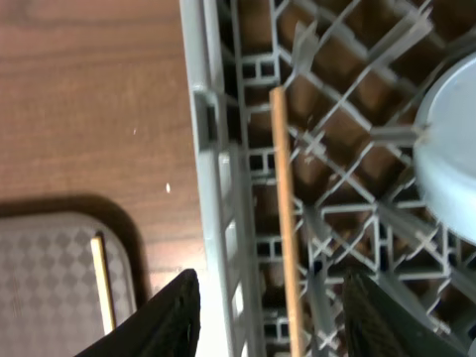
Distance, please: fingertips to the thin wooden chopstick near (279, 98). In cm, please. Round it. 15 cm
